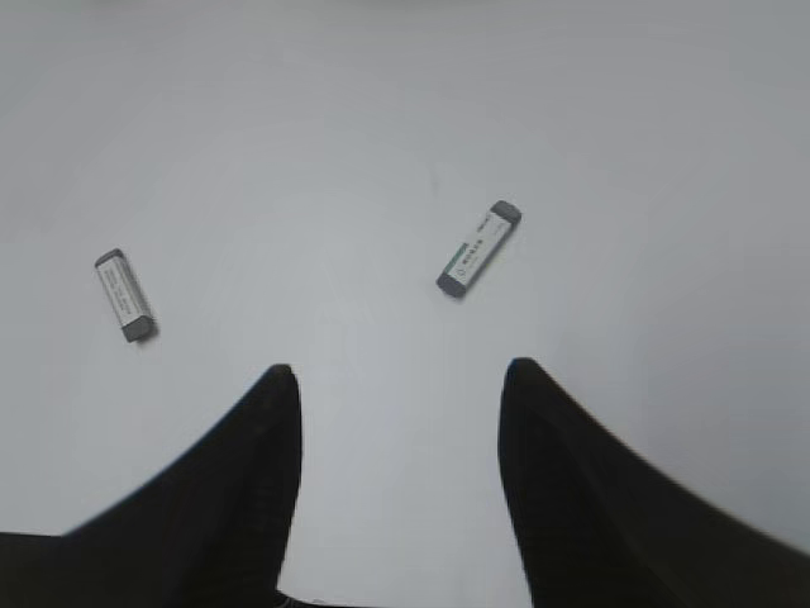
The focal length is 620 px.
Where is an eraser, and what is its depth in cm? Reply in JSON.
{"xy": [501, 218], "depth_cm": 34.9}
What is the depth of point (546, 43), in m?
0.384
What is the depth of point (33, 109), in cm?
42.7
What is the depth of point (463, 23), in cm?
39.6
